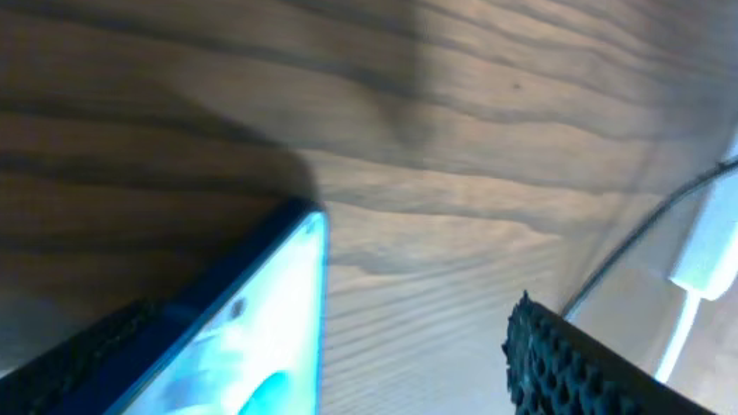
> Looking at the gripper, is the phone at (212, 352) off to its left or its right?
My answer: left.
